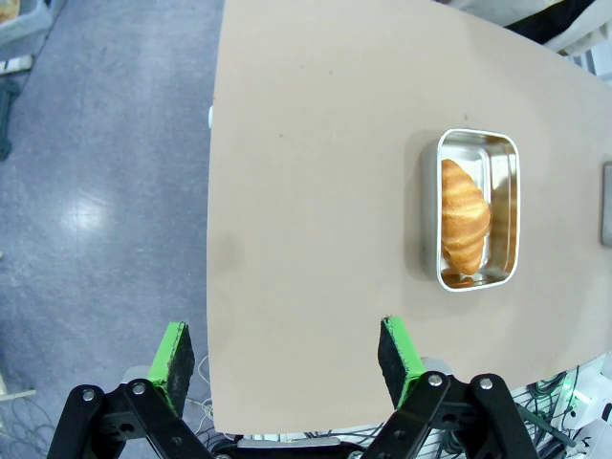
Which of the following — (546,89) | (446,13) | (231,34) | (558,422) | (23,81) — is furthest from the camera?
(23,81)

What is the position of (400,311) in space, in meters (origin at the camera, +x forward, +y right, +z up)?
(0.424, 0.129, -0.095)

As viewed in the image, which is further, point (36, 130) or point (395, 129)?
point (36, 130)

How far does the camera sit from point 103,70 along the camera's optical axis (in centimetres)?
112.4

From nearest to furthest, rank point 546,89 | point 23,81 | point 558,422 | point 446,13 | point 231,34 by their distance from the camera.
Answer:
1. point 231,34
2. point 446,13
3. point 546,89
4. point 558,422
5. point 23,81

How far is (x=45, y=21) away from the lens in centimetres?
100.4

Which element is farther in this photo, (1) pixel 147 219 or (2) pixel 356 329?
(1) pixel 147 219

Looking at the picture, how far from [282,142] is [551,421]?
3.415ft

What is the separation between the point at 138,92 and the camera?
1.16 m

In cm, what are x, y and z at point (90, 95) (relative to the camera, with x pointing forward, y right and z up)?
(112.9, -83.0, 56.4)

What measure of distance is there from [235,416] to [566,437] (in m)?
1.03

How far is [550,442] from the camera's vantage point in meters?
0.73

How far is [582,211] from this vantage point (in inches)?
18.35

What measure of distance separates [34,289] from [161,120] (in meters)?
0.91

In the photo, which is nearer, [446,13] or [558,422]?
[446,13]

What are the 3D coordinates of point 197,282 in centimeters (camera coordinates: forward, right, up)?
(128.1, -38.8, -17.4)

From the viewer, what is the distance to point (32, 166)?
44.18 inches

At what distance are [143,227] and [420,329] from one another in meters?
1.10

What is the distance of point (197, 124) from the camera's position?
1215 mm

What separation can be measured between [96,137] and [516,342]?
1.45m

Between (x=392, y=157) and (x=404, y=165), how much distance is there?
0.71 inches

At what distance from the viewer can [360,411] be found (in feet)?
1.43

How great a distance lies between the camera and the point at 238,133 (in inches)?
14.37
